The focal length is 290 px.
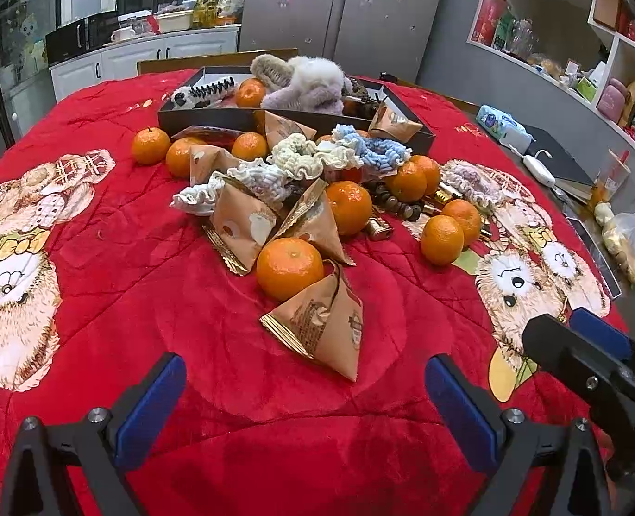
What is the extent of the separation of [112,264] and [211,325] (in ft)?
0.296

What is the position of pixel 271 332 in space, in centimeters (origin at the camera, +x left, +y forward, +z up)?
(2.5, 14.9, -4.0)

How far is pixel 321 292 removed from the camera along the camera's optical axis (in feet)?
0.419

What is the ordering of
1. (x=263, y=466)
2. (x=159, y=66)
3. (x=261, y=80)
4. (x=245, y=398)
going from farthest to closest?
1. (x=159, y=66)
2. (x=261, y=80)
3. (x=245, y=398)
4. (x=263, y=466)

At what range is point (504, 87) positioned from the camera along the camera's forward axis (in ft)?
2.498

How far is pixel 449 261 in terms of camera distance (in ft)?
0.648

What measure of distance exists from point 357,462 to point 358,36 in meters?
1.477

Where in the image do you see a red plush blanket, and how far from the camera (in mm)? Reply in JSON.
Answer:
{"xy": [221, 324], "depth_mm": 147}

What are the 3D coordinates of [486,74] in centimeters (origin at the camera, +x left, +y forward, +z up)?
(-69.9, 83.3, 75.9)

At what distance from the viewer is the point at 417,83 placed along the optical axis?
4.204 ft

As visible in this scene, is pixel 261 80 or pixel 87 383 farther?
pixel 261 80

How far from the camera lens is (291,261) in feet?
0.506

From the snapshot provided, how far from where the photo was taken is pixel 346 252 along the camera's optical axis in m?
0.201

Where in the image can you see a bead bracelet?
(397,201)

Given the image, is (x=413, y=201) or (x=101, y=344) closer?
(x=101, y=344)

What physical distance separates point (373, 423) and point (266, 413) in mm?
55

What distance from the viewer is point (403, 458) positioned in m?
0.115

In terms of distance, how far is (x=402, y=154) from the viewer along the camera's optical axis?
0.219 metres

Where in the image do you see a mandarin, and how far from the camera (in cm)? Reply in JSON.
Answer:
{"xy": [289, 268], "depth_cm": 15.2}

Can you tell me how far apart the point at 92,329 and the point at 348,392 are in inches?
6.04
